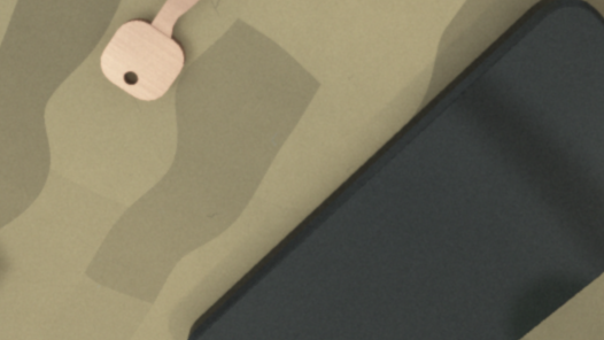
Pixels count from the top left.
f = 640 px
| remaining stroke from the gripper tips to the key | 9.8 cm |
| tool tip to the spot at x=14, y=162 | 13.2 cm |
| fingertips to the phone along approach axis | 9.3 cm |
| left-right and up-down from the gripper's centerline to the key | 3.8 cm to the left and 0.9 cm up |
